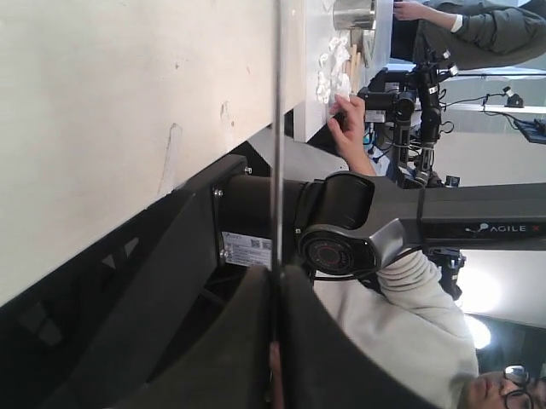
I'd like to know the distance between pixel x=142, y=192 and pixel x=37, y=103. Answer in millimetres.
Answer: 116 mm
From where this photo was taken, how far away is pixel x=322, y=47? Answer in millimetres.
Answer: 870 mm
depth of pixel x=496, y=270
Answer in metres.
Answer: 5.014 m
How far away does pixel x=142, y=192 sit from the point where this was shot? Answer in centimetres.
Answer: 34.9 cm
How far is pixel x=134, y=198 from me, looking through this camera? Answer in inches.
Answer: 13.4 in
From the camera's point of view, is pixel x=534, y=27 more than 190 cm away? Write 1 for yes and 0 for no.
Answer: 1
